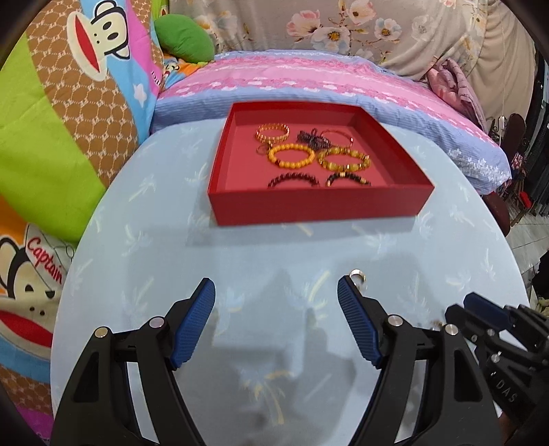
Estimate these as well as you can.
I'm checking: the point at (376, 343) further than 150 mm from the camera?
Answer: No
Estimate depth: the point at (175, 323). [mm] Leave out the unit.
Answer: 73
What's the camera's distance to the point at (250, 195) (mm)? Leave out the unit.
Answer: 180
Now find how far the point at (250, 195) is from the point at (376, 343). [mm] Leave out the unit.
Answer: 148
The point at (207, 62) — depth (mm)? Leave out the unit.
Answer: 694
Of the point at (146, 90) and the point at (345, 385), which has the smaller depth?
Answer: point at (345, 385)
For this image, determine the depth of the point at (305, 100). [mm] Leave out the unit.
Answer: 414
